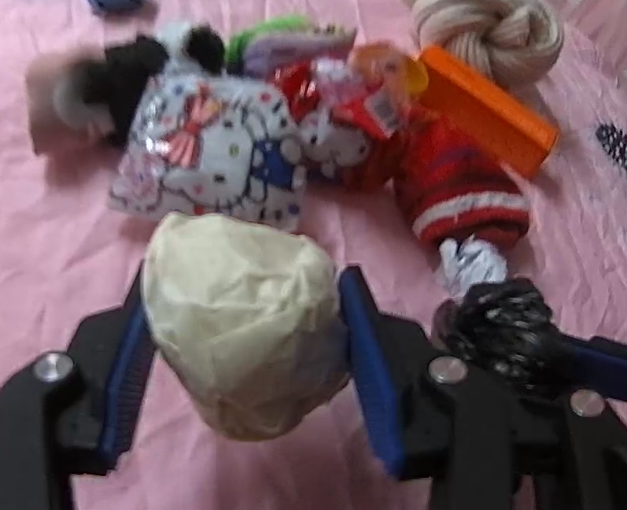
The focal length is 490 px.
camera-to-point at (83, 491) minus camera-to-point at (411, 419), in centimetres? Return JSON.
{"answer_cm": 4.6}
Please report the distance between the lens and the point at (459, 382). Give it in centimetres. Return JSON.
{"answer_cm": 8.1}
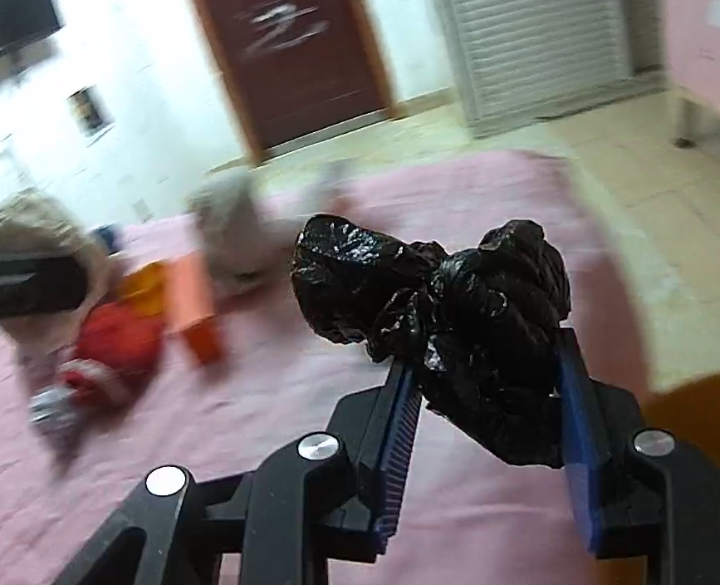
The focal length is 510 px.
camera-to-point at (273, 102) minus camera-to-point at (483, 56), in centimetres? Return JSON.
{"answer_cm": 74.8}
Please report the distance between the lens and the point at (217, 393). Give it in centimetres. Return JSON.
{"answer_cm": 25.4}
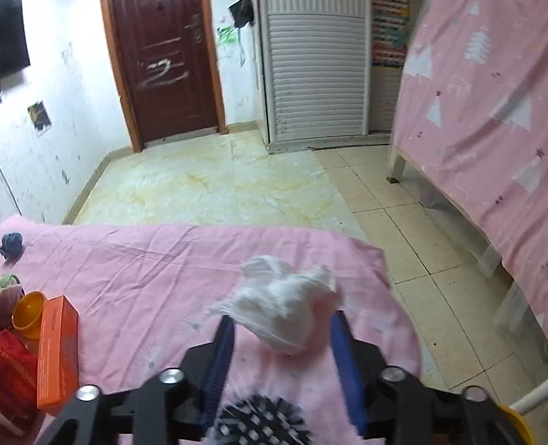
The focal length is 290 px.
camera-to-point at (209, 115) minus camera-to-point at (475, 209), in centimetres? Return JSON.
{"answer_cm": 142.0}
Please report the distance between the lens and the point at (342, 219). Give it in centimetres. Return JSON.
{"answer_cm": 144.3}
